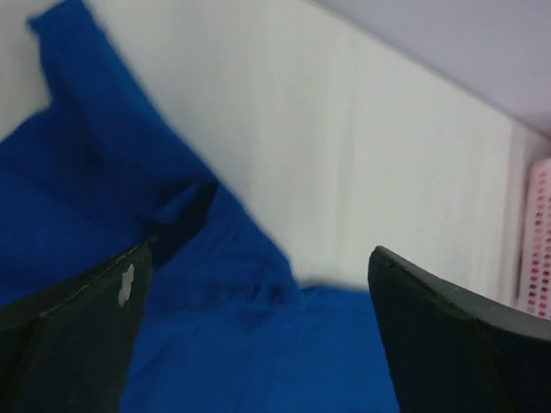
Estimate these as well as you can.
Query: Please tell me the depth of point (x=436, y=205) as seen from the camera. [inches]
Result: Its depth is about 14.5 in.
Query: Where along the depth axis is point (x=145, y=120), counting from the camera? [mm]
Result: The depth is 175 mm.
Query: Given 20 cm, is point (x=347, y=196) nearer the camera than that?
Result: No.
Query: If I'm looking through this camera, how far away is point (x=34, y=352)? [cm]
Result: Maybe 7.0 cm.
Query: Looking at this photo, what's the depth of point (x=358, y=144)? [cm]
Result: It's about 28.8 cm away.
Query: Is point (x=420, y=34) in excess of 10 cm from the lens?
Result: Yes.
